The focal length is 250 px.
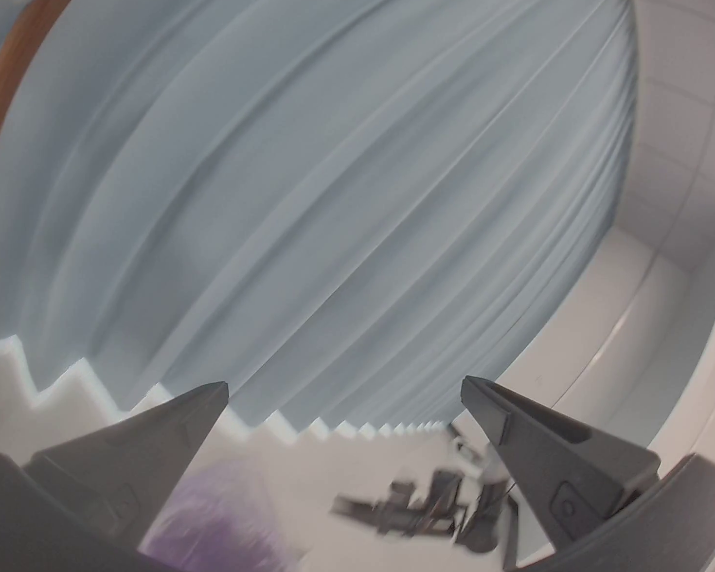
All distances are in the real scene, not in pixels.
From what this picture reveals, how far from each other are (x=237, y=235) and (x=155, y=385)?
492 mm

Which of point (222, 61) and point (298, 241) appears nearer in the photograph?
point (222, 61)

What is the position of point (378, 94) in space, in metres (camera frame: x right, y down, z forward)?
(0.035, -0.276, 0.304)

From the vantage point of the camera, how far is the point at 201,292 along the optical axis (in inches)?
13.39

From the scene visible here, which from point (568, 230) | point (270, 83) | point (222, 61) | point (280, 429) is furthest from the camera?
point (568, 230)

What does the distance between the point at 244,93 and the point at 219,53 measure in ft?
0.282

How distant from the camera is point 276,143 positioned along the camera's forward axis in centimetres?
30.8

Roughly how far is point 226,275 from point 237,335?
19.4 centimetres

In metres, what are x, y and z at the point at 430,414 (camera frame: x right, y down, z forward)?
(0.541, 0.950, 1.738)

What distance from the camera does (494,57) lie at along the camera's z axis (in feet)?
1.301

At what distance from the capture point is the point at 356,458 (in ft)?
3.275

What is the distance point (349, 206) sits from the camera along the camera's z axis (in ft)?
1.485

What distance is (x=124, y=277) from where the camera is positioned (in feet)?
1.057

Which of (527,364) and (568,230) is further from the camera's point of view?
(527,364)

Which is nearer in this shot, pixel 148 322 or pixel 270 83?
pixel 270 83

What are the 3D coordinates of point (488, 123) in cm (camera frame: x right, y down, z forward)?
(28.3, -33.5, 43.4)

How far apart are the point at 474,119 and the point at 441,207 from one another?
21.2cm

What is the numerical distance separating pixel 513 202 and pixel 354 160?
1.879 ft

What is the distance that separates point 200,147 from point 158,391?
60.1 cm

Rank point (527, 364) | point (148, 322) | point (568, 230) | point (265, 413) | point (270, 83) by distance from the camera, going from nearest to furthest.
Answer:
point (270, 83) → point (148, 322) → point (265, 413) → point (568, 230) → point (527, 364)

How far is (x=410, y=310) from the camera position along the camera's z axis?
0.754 meters

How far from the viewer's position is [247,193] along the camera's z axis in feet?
1.045

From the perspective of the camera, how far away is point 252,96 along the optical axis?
0.924 feet
